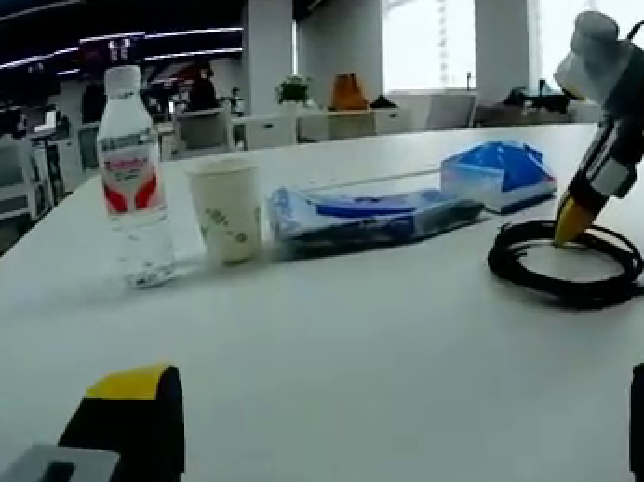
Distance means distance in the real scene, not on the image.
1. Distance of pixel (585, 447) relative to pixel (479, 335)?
The distance is about 0.099 m.
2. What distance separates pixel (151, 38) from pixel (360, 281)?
Approximately 6.072 m.
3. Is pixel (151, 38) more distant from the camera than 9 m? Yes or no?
No
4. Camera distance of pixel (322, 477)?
The camera is 0.137 m from pixel (322, 477).
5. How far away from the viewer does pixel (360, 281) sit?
Its depth is about 0.297 m.
